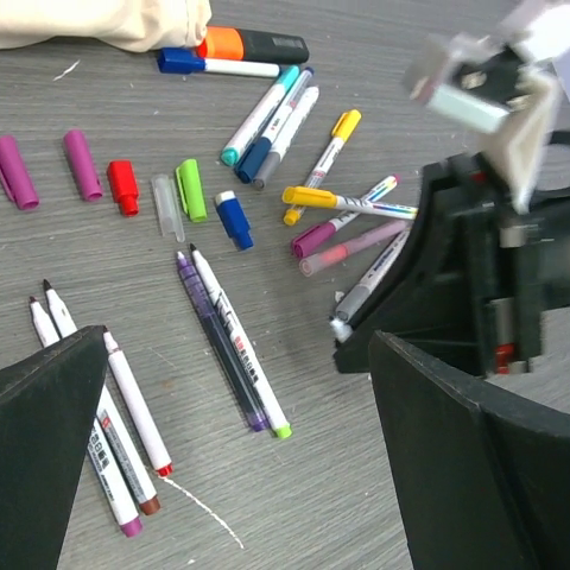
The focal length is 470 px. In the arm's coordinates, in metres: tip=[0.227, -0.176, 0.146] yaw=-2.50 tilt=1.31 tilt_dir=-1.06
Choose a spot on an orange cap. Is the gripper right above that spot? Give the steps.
Orange cap: pixel (223, 44)
Spot straight below the gripper: (135, 396)
Offset right in the picture ~ 0.034 m
Offset up in the picture ~ 0.261 m
Picture right, in the arm's axes = (cos(yaw), sin(yaw)) = (cos(-2.50), sin(-2.50)) = (-0.801, -0.598)
Picture up, in the arm's axes = (-sin(yaw), cos(yaw)) = (0.598, -0.801)
Move = offset right * picture right + offset up * picture up = 0.034 * (-0.801, -0.598) + 0.261 * (0.598, -0.801) = (0.129, -0.229) m
New position = tip + move = (0.227, -0.176) + (0.129, -0.229) = (0.356, -0.405) m
Distance to move = sqrt(0.129**2 + (-0.229)**2) = 0.263 m
Lined up (within 0.02 m)? 0.263 >= 0.02, so no
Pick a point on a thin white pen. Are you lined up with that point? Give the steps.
Thin white pen: pixel (239, 341)
Spot straight below the gripper: (135, 396)
Offset right in the picture ~ 0.060 m
Offset up in the picture ~ 0.039 m
Picture right, in the arm's axes = (cos(yaw), sin(yaw)) = (cos(-2.50), sin(-2.50)) = (-0.801, -0.598)
Picture up, in the arm's axes = (-sin(yaw), cos(yaw)) = (0.598, -0.801)
Move = offset right * picture right + offset up * picture up = 0.060 * (-0.801, -0.598) + 0.039 * (0.598, -0.801) = (-0.025, -0.067) m
New position = tip + move = (0.227, -0.176) + (-0.025, -0.067) = (0.202, -0.243) m
Distance to move = sqrt((-0.025)**2 + (-0.067)**2) = 0.072 m
Lined up (within 0.02 m)? 0.072 >= 0.02, so no
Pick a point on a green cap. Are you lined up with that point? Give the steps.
Green cap: pixel (189, 178)
Spot straight below the gripper: (135, 396)
Offset right in the picture ~ 0.019 m
Offset up in the picture ~ 0.141 m
Picture right, in the arm's axes = (cos(yaw), sin(yaw)) = (cos(-2.50), sin(-2.50)) = (-0.801, -0.598)
Picture up, in the arm's axes = (-sin(yaw), cos(yaw)) = (0.598, -0.801)
Move = offset right * picture right + offset up * picture up = 0.019 * (-0.801, -0.598) + 0.141 * (0.598, -0.801) = (0.069, -0.124) m
New position = tip + move = (0.227, -0.176) + (0.069, -0.124) = (0.296, -0.300) m
Distance to move = sqrt(0.069**2 + (-0.124)**2) = 0.142 m
Lined up (within 0.02 m)? 0.142 >= 0.02, so no
